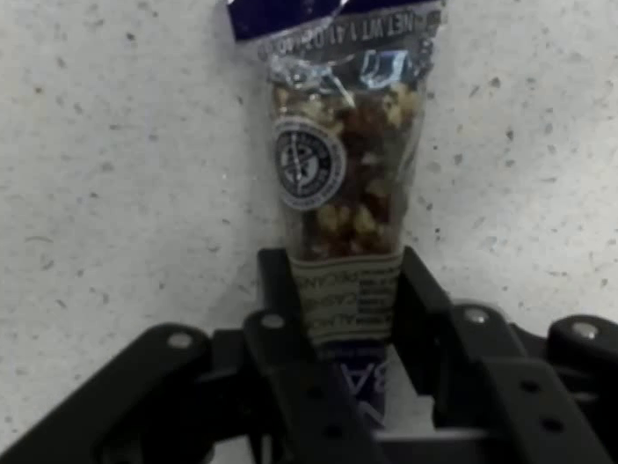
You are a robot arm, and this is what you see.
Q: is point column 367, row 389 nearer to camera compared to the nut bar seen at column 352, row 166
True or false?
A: False.
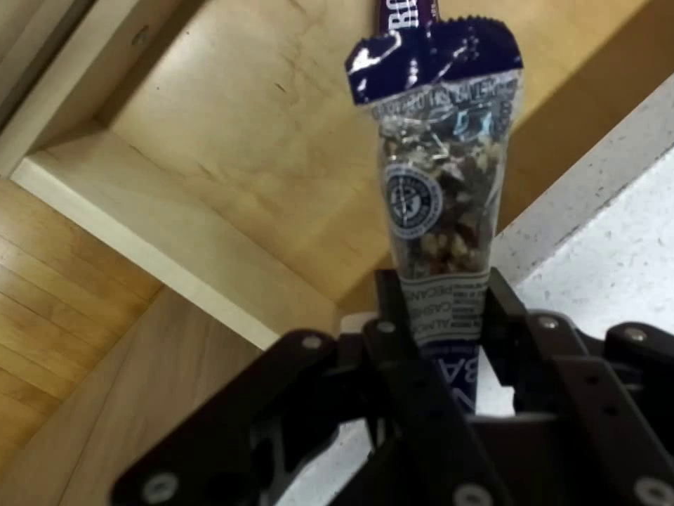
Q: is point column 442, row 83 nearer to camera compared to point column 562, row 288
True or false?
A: True.
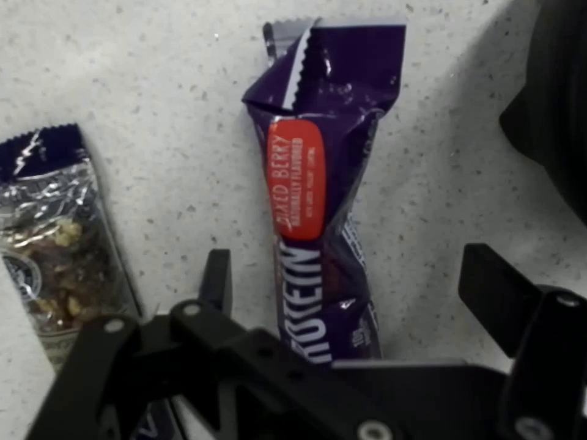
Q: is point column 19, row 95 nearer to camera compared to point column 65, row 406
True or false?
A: False.
